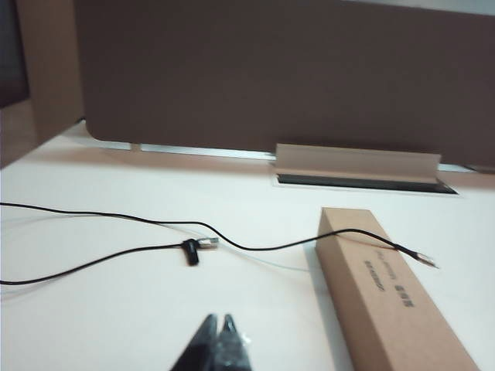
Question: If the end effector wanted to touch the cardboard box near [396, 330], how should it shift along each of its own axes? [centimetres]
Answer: right: 12.1 cm, down: 15.8 cm and forward: 12.7 cm

